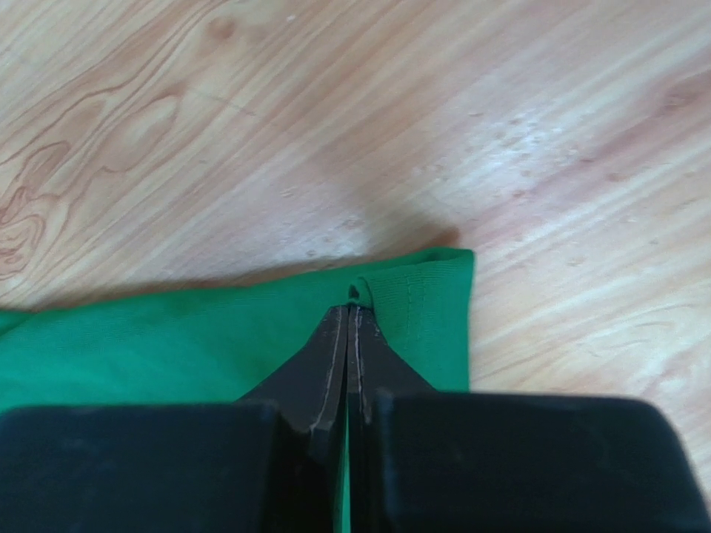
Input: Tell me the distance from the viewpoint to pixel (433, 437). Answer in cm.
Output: 3cm
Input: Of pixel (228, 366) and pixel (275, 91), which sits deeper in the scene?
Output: pixel (228, 366)
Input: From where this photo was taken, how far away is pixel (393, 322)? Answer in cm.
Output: 20cm
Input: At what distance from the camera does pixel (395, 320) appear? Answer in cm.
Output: 20cm
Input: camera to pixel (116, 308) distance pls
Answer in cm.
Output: 21cm
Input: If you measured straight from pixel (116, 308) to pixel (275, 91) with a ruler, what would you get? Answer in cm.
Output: 12cm
